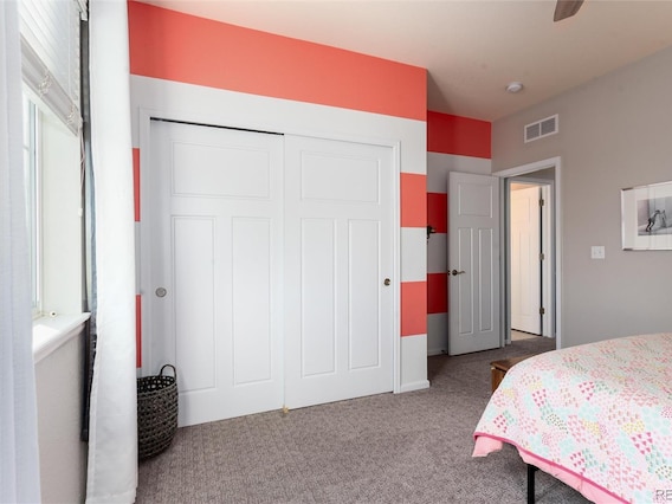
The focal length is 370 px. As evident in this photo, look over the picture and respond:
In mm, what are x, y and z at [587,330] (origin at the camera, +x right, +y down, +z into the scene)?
(2261, 707, 3199)

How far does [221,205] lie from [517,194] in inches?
169

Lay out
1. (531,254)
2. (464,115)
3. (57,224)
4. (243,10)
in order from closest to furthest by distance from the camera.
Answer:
(57,224), (243,10), (464,115), (531,254)

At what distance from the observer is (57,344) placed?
4.35 ft

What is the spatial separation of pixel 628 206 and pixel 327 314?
8.46ft

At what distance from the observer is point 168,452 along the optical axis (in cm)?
212

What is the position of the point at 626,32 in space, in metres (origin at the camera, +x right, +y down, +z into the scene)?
(2.01, -1.52, 2.45)

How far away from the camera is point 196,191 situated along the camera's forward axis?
2447mm

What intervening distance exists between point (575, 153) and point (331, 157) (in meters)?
2.31

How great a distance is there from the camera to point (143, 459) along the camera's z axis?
2.03 m

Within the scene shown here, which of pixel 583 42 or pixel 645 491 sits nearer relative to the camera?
pixel 645 491

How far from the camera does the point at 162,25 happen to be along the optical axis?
2.34 meters

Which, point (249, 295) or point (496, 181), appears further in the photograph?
point (496, 181)

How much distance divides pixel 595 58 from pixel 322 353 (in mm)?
3118

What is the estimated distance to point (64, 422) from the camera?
57.2 inches

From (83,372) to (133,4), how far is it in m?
2.13

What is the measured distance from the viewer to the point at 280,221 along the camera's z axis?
2.63 metres

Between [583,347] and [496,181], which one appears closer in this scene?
[583,347]

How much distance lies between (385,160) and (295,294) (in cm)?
127

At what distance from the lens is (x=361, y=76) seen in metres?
2.83

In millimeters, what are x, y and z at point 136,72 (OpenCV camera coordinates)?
(-1209, -1092, 2297)

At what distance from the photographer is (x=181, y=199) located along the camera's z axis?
7.95ft

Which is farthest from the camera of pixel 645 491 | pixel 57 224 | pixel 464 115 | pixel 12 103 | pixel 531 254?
pixel 531 254
